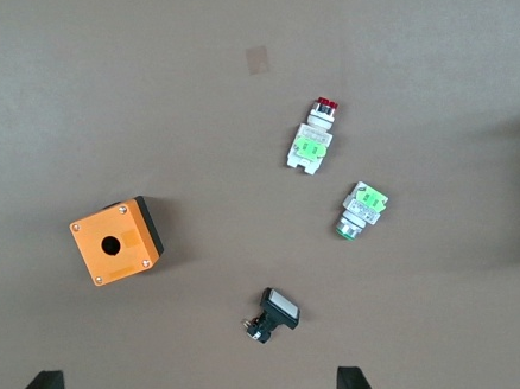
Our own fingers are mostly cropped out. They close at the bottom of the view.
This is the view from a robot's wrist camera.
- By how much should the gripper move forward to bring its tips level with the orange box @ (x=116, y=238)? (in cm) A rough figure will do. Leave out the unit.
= 34
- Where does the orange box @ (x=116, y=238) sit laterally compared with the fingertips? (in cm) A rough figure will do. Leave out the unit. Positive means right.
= -12
